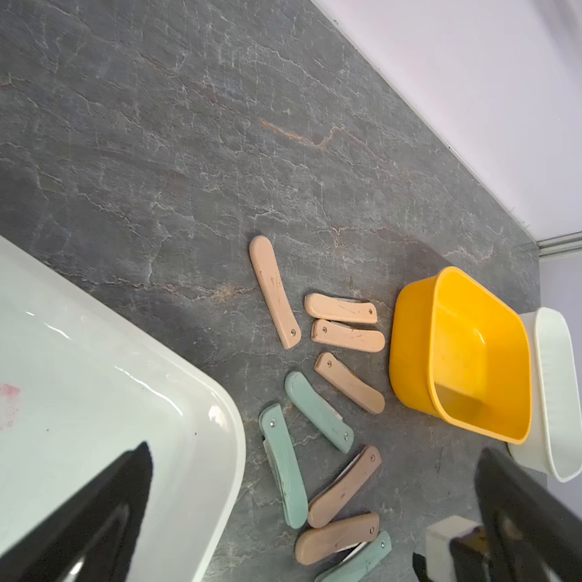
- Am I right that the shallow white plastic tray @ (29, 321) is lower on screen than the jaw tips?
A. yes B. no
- B
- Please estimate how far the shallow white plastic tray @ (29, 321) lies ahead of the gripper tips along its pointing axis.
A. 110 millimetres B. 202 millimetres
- A
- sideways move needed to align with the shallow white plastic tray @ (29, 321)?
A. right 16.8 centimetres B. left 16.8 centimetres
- B
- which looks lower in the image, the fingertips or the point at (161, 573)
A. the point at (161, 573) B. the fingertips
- A
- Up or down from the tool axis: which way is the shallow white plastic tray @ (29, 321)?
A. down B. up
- A
